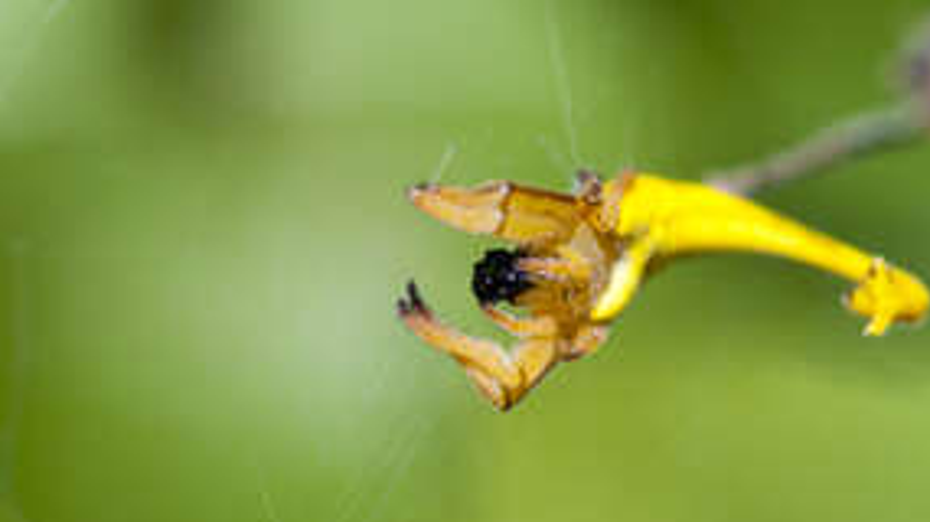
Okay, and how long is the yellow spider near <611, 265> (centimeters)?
1.9 centimetres
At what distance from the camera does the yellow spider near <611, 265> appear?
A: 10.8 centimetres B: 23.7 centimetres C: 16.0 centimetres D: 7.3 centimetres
D
